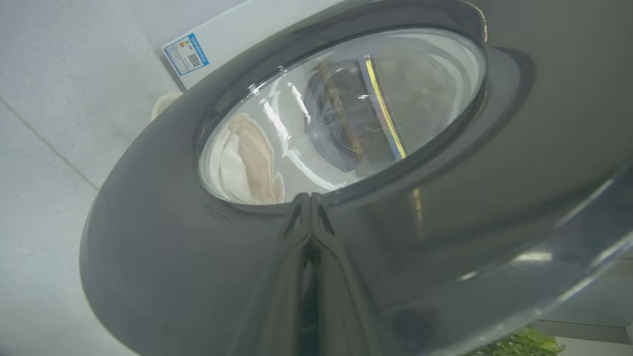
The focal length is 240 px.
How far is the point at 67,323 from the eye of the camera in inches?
17.31

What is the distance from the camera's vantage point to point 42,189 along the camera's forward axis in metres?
0.41
